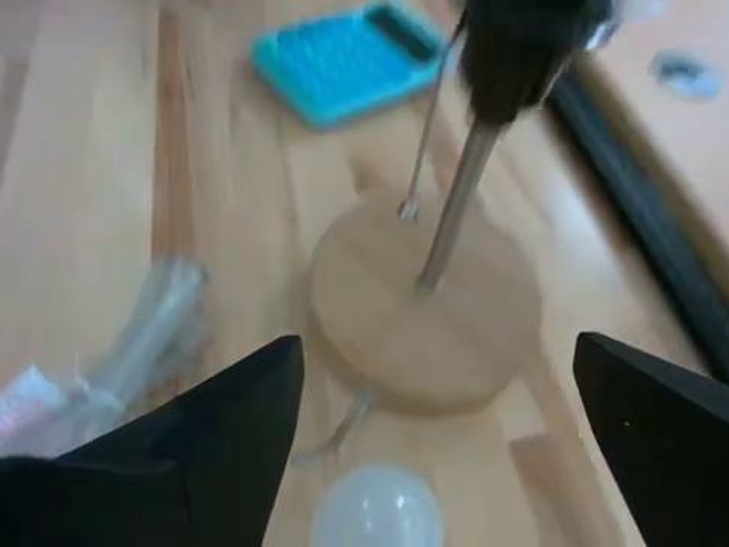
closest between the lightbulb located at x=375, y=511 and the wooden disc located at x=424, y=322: the lightbulb
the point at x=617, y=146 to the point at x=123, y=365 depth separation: 16cm
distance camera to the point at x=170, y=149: 37cm
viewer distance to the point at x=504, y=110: 16cm
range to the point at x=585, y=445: 28cm
